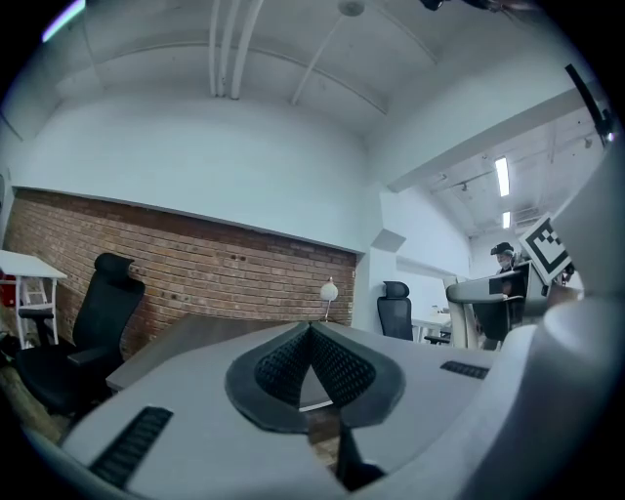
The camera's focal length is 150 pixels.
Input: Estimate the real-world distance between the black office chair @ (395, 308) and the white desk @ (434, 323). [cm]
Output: 89.4
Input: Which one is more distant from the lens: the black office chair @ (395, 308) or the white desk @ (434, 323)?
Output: white desk
